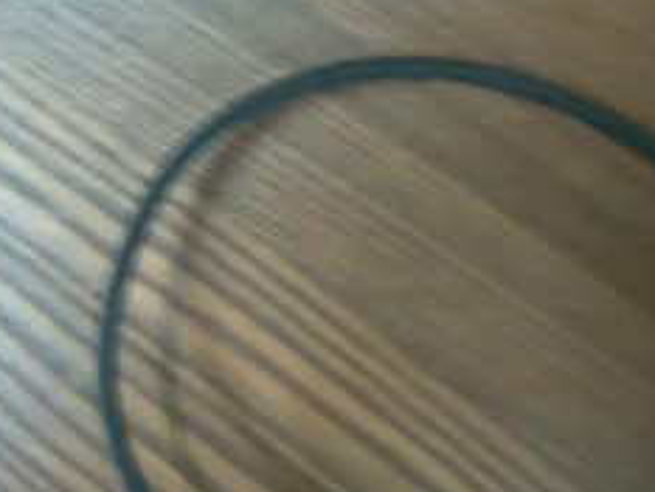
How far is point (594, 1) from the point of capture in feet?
0.617

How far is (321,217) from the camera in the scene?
200 mm

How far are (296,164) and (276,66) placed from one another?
2.2 centimetres

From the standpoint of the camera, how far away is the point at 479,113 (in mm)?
194

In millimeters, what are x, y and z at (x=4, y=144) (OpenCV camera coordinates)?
(-71, -22, 203)

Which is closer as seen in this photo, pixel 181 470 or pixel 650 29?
pixel 650 29

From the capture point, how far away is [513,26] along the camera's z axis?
19.0 cm

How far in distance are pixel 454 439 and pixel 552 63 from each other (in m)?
0.086

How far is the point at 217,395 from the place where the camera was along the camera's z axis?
0.209 meters

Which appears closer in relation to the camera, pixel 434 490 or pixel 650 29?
pixel 650 29

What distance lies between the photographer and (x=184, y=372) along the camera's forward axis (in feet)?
0.686

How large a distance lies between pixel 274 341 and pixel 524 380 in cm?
5.7

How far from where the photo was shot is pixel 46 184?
0.204 m

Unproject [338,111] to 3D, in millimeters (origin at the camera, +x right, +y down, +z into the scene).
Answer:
(3, -29, 196)

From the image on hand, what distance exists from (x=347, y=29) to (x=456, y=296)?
0.206ft

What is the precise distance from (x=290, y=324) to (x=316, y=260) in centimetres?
1.6

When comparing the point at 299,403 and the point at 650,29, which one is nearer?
the point at 650,29

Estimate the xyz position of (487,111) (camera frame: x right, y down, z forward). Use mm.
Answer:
(35, -29, 194)

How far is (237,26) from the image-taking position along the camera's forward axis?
0.194m

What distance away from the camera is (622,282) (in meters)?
0.198

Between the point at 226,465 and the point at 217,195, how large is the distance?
0.204ft
